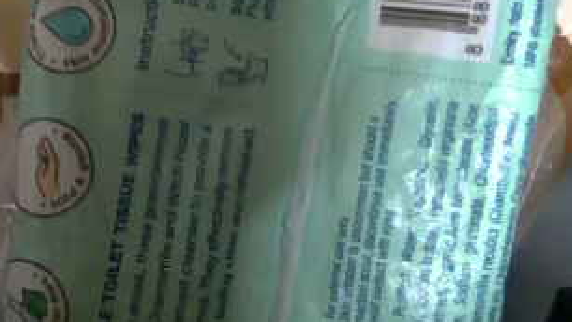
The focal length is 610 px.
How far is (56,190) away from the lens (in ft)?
0.259

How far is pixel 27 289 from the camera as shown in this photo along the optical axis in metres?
0.080

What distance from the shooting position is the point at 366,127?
8.1 cm

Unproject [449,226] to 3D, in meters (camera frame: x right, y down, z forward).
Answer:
(0.021, 0.008, 0.082)

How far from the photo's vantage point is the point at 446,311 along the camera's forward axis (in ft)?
0.276

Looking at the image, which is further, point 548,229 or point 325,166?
point 548,229

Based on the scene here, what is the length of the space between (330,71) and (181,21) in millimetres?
21

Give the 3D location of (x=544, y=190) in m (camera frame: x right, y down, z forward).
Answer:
(0.047, 0.005, 0.115)

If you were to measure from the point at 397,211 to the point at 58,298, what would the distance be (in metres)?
0.046

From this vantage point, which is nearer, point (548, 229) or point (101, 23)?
point (101, 23)

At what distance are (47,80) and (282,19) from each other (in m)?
0.032

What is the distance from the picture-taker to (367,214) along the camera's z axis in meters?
0.083

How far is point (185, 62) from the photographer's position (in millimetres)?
79

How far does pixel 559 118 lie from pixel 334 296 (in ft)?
0.178

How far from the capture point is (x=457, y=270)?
0.083m

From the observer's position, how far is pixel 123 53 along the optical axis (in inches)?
3.06

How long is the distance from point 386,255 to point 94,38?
0.048 m

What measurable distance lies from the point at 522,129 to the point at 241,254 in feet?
0.132

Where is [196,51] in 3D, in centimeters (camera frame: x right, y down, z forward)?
(-1.2, -1.5, 7.9)

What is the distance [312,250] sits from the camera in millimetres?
83
